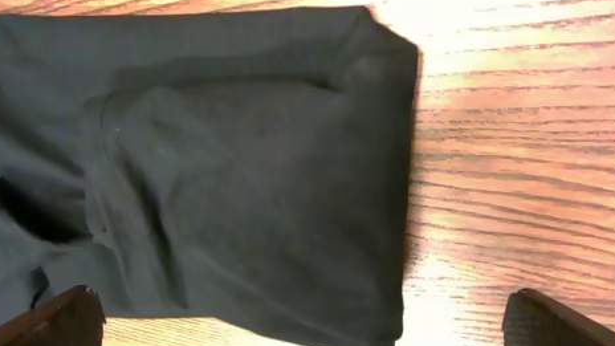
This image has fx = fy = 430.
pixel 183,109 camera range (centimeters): 24
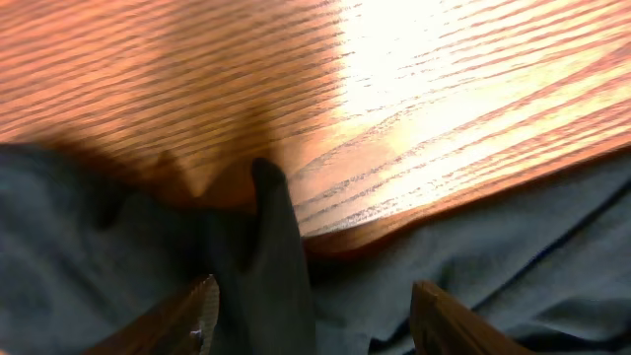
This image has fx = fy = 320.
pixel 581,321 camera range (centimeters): 18
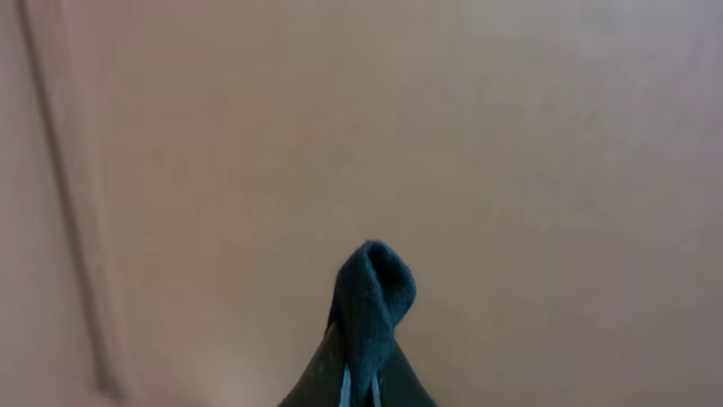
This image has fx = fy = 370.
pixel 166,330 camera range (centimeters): 51
